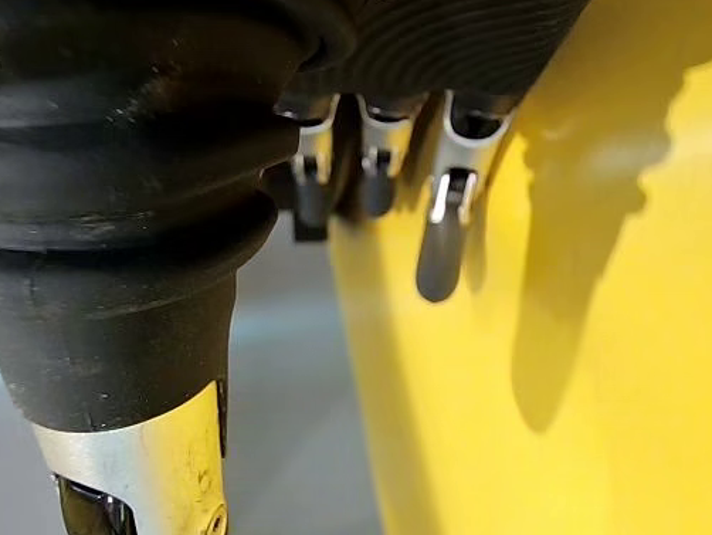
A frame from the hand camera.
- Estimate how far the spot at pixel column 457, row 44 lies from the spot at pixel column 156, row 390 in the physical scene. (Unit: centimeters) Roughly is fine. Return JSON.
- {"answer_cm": 9}
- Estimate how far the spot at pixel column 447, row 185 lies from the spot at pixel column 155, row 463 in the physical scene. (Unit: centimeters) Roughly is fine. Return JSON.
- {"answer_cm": 12}
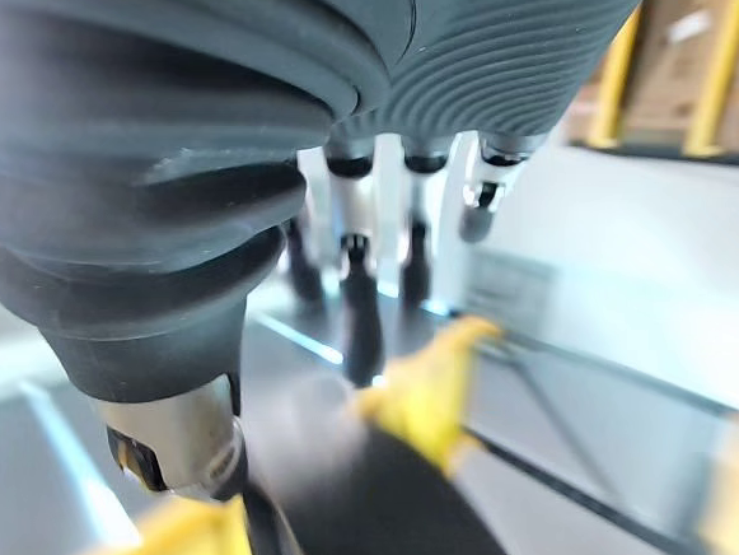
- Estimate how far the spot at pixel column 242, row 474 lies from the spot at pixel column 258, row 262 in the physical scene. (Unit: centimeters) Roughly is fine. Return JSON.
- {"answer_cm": 6}
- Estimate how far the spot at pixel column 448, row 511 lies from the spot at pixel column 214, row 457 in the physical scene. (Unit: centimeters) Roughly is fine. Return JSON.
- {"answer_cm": 11}
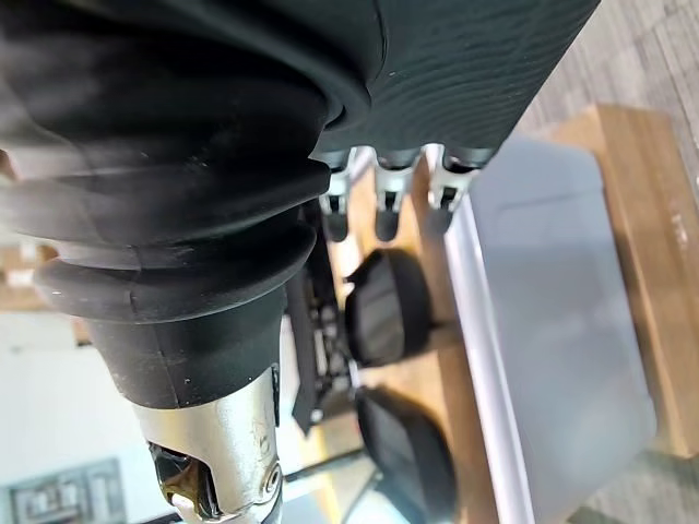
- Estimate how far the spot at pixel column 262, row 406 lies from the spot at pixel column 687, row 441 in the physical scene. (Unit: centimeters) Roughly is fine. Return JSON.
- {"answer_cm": 71}
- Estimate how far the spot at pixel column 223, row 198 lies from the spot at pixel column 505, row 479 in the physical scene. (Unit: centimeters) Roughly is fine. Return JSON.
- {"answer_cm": 43}
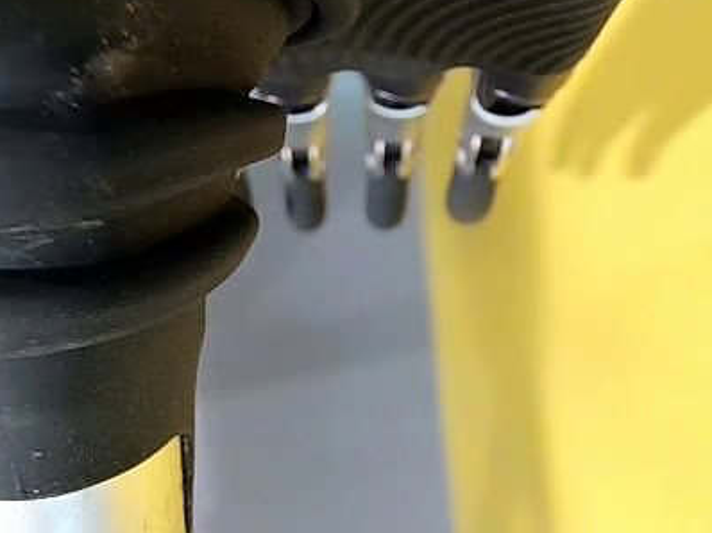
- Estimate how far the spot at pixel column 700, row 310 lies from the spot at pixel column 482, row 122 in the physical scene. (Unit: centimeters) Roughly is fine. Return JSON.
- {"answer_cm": 7}
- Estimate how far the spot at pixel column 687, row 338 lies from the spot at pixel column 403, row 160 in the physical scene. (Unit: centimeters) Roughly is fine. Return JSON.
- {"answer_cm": 9}
